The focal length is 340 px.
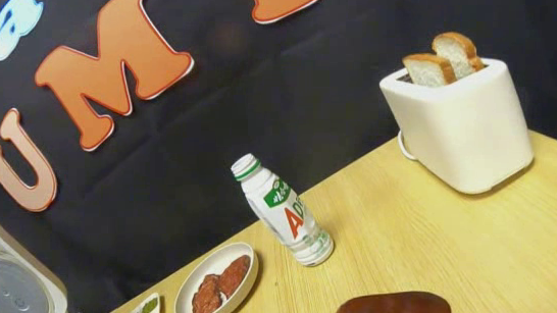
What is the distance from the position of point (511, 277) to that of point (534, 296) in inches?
1.33

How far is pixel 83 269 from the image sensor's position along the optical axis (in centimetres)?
82.0

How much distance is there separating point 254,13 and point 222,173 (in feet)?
1.317

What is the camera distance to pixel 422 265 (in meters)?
0.309

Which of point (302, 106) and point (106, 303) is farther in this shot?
point (106, 303)

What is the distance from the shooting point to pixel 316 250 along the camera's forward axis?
0.421 metres

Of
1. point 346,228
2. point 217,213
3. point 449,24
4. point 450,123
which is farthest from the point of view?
point 217,213

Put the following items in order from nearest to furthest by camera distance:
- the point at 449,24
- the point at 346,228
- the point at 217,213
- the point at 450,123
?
the point at 450,123
the point at 346,228
the point at 449,24
the point at 217,213

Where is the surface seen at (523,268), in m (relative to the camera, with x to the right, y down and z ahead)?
(0.218, 0.111, 0.217)

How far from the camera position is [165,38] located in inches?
24.76

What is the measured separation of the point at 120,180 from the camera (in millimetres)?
740

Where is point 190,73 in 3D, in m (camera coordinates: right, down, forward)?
(-0.191, -0.199, 0.659)

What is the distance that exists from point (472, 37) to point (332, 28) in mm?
318

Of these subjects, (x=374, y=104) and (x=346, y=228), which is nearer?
(x=346, y=228)

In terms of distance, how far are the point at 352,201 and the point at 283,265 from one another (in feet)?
0.542

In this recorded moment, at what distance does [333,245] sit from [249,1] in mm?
550

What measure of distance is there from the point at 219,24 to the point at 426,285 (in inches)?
24.93

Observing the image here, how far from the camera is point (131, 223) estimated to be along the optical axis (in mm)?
783

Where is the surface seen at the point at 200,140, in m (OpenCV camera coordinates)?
(-0.174, -0.044, 0.715)

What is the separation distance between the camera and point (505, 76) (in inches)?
10.57

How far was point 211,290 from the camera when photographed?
53.3 centimetres

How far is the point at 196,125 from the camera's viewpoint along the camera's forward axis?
70.3 cm

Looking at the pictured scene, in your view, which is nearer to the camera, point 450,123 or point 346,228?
point 450,123
